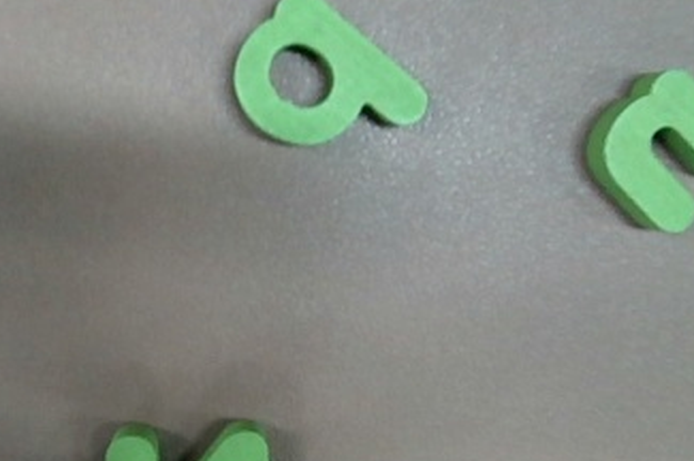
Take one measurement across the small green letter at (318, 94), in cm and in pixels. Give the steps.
Actual span ≈ 2.3 cm
Opposite edges: (280, 140), (366, 40)
Span in pixels = √((366 − 280)² + (140 − 40)²) = 132 px
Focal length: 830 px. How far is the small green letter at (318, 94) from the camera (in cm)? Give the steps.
Distance from the camera = focal length × actual span ÷ span in pixels = 830 × 2.3 ÷ 132 = 14.5 cm
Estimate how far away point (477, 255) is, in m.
0.156
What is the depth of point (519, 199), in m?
0.156
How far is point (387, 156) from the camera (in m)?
0.154
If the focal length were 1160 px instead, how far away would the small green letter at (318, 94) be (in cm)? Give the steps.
Distance from the camera = focal length × actual span ÷ span in pixels = 1160 × 2.3 ÷ 132 = 20.2 cm
